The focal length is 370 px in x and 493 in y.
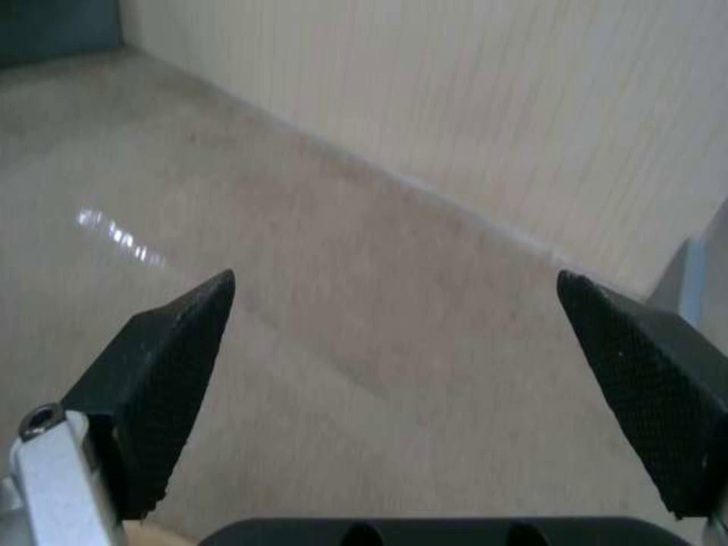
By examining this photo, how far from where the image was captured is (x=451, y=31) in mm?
603

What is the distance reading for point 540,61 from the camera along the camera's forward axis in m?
0.567

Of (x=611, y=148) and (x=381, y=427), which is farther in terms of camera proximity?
(x=611, y=148)

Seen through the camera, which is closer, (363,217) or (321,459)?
(321,459)

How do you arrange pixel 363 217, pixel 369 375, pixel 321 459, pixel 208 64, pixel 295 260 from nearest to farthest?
pixel 321 459 < pixel 369 375 < pixel 295 260 < pixel 363 217 < pixel 208 64

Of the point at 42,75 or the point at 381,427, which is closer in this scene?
the point at 381,427

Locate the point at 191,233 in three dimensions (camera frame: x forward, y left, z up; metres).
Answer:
(0.450, 0.209, 0.037)

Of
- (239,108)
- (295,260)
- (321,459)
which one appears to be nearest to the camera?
(321,459)

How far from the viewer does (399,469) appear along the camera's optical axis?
31.7cm

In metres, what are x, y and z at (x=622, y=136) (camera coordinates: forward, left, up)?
(0.559, -0.397, 0.158)

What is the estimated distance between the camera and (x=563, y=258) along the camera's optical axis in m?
0.633

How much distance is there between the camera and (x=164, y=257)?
41.5 centimetres

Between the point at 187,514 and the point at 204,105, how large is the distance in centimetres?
57.8

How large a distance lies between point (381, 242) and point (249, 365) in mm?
243

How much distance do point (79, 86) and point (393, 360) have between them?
641 millimetres

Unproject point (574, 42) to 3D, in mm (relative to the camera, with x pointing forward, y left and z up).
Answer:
(538, -312, 256)

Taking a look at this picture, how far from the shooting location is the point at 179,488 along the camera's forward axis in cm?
27.1

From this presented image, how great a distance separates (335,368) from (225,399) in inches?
4.12

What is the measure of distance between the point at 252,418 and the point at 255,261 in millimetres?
169

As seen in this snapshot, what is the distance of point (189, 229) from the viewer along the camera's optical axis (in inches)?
17.92

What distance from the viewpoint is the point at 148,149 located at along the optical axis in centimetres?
54.9

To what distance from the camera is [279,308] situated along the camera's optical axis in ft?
1.329

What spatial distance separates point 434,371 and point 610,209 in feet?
1.392
